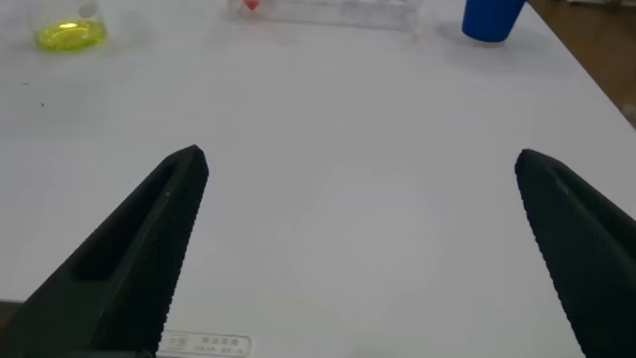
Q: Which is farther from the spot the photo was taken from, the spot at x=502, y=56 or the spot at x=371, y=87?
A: That's the spot at x=502, y=56.
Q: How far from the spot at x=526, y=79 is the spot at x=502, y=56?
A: ~5.3 cm
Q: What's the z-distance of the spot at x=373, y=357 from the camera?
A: Estimated at 21.7 cm.
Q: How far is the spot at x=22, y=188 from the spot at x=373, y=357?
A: I get 27.1 cm.
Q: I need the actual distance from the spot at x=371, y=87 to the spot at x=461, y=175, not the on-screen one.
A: ~14.3 cm
